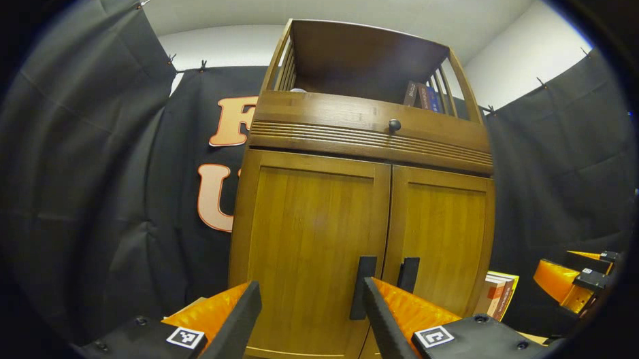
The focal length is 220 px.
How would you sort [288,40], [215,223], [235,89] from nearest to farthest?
[288,40] < [215,223] < [235,89]

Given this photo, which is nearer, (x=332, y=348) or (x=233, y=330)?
(x=233, y=330)

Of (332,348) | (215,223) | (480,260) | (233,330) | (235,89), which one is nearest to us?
(233,330)

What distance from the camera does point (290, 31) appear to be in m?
0.586

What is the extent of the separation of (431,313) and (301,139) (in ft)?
1.242

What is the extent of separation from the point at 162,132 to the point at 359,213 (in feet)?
3.326

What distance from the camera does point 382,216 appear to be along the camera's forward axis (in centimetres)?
38.5

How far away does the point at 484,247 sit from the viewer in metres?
0.367

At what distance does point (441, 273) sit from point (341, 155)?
34.5 centimetres

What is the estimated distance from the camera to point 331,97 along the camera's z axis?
44.1cm

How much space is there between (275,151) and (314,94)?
0.176m

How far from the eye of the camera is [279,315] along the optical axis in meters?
0.338

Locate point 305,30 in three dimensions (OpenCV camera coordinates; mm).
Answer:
(-44, -594, 590)

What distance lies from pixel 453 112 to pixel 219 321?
760 mm

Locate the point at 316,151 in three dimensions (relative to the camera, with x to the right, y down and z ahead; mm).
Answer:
(-6, -59, 407)

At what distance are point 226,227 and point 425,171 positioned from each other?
75.6cm

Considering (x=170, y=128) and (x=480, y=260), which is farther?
(x=170, y=128)

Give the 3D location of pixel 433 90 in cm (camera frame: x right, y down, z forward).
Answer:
(43.4, -38.5, 67.7)

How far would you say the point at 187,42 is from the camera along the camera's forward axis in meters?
1.282

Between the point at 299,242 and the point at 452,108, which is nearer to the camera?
the point at 299,242

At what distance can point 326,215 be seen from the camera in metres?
0.382

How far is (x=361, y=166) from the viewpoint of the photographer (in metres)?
0.398

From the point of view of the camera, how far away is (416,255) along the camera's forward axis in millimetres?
362
